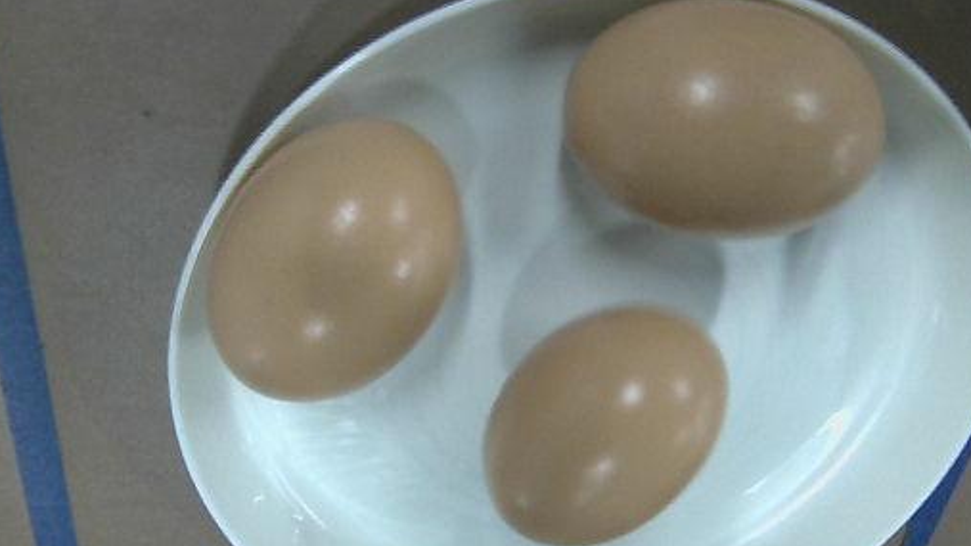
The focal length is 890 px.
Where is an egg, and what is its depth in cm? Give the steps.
Position in the image: (338, 242)
Endpoints: (237, 376), (428, 142)
Size in pixels = √((428 - 237)² + (376 - 142)²) = 302 px
Actual size ≈ 5.6 cm
Distance from the camera = focal length · actual size / size in pixels = 890 · 5.6 / 302 = 16.5 cm
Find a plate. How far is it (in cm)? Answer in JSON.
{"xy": [857, 326], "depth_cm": 21.7}
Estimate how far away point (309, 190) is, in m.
0.154
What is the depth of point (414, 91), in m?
0.170
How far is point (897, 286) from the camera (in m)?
0.210
